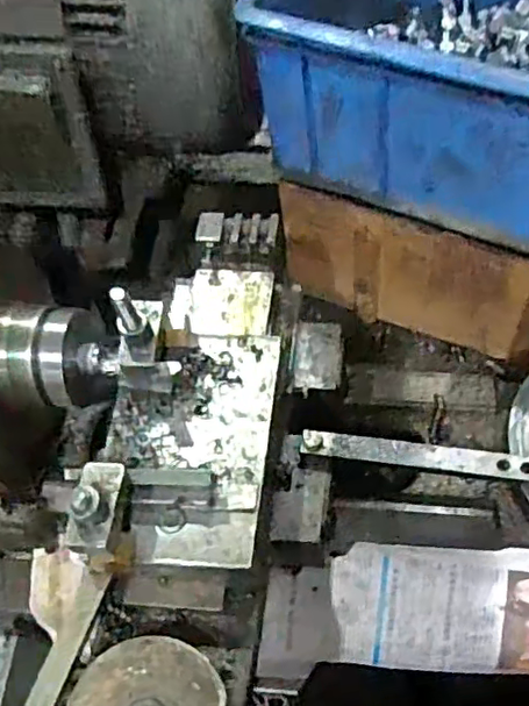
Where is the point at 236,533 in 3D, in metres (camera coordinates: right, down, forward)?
(-0.017, 0.118, 0.438)

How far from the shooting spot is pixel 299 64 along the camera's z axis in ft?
1.816

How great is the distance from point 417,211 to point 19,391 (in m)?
0.346

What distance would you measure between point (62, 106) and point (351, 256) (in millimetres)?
279

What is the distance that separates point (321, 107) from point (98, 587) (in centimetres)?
39.9

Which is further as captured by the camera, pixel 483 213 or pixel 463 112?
pixel 483 213

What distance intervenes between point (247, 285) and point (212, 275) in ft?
0.109

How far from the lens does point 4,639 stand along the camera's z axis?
668mm

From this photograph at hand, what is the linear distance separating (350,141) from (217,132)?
16.4 cm

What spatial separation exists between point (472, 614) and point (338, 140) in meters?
0.411

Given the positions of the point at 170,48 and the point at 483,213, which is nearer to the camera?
the point at 483,213

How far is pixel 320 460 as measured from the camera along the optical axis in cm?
51.6

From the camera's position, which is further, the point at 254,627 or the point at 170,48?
the point at 170,48

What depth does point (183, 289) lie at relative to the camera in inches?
24.63

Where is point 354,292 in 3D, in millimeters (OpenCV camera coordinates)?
(97, -59, 727)

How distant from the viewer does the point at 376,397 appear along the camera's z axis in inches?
22.46

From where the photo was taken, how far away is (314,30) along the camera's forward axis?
51.8 cm

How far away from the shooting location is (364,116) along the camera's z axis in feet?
1.830

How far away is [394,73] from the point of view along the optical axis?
51.3cm

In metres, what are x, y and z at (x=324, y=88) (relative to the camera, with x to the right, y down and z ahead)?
(0.050, -0.196, 0.560)

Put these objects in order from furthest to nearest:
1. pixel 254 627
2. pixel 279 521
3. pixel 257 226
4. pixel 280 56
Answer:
pixel 257 226 → pixel 280 56 → pixel 279 521 → pixel 254 627

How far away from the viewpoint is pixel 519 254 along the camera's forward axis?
58.1 cm

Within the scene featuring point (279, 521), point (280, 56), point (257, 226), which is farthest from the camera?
point (257, 226)
